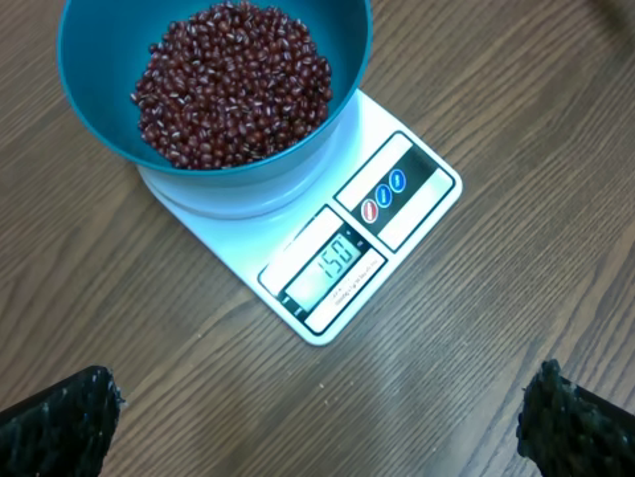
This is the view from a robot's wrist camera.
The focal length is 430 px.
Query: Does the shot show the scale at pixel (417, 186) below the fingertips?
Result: No
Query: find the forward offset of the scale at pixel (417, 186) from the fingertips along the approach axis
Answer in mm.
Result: 206 mm
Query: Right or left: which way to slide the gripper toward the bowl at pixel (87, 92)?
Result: Left
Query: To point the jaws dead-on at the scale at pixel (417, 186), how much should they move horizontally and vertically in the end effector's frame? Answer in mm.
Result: Right by 61 mm / down by 23 mm
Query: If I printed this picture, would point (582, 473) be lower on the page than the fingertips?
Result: Yes
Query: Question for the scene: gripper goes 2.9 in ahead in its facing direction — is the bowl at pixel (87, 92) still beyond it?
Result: Yes
